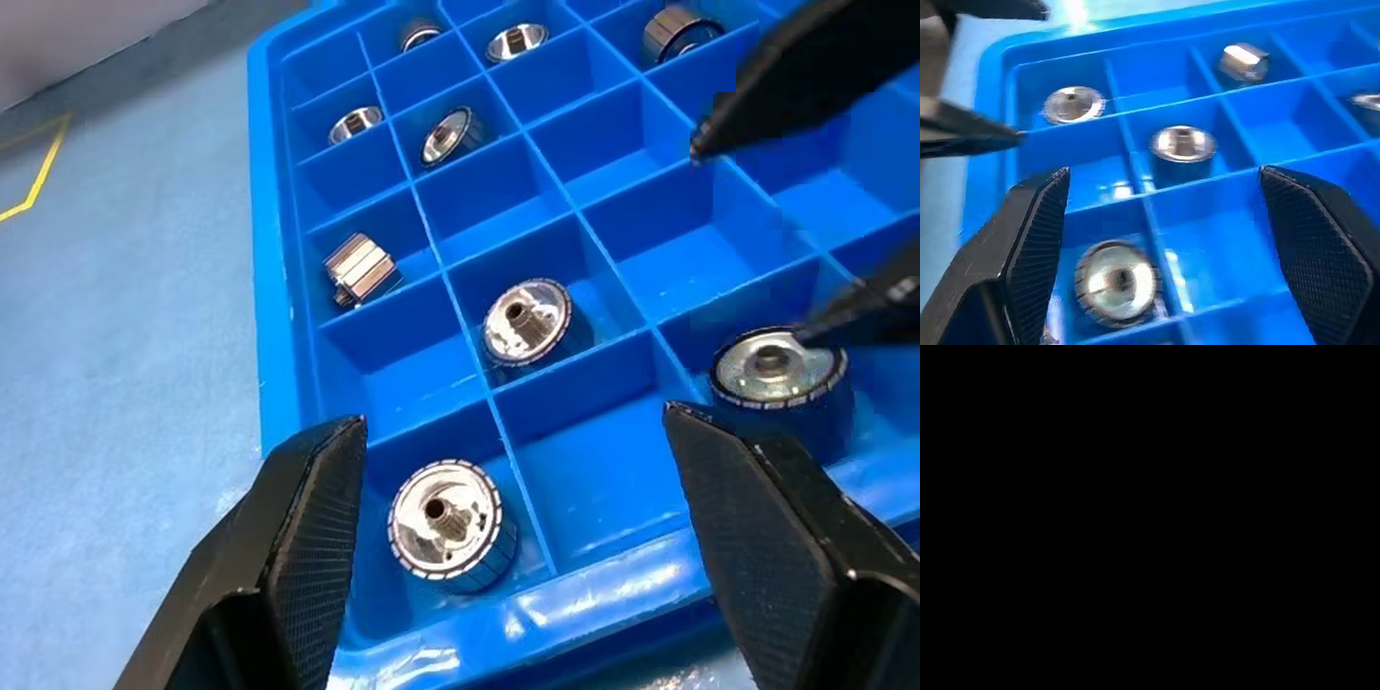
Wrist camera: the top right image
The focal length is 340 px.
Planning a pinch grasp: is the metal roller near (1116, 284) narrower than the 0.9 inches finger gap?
No.
